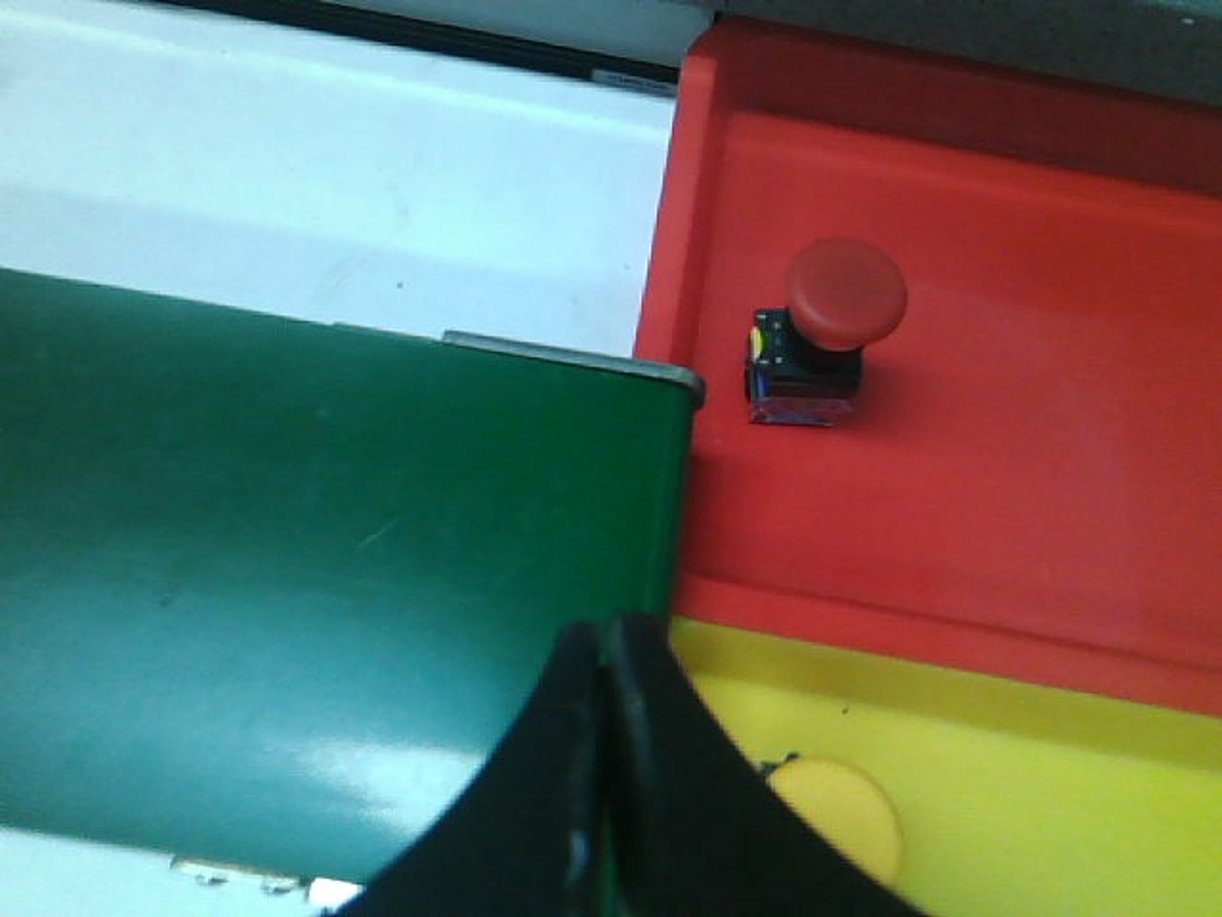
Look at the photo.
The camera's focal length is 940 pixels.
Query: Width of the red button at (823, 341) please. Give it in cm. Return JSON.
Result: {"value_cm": 3.7}
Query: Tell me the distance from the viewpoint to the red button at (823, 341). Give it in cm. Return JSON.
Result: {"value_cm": 29.0}
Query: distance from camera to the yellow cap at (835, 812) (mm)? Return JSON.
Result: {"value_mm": 231}
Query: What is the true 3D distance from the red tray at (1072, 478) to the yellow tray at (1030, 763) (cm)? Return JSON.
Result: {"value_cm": 10.7}
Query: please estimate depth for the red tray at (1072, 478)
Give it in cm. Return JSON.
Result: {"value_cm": 35.5}
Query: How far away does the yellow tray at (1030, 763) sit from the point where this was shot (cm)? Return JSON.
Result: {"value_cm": 31.2}
